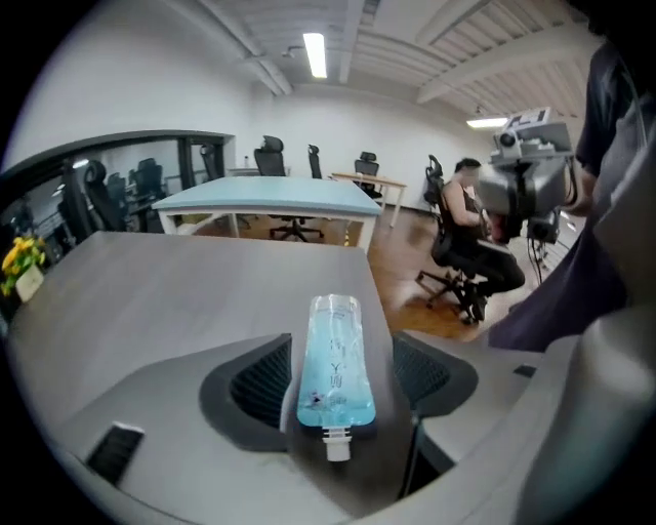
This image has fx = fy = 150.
**Question:** Determine whether point <236, 274> is positioned farther from the camera than point <221, 175>.
**Answer:** Nope.

**Question:** Determine whether point <234, 271> is positioned farther from the camera than point <423, 126>.
**Answer:** Nope.

**Question:** Determine whether point <327, 153> is positioned farther from the camera than point <226, 137>.
**Answer:** Yep.

**Question:** Given 0.4 m, is point <302, 289> nearer the camera than that?
**Answer:** Yep.

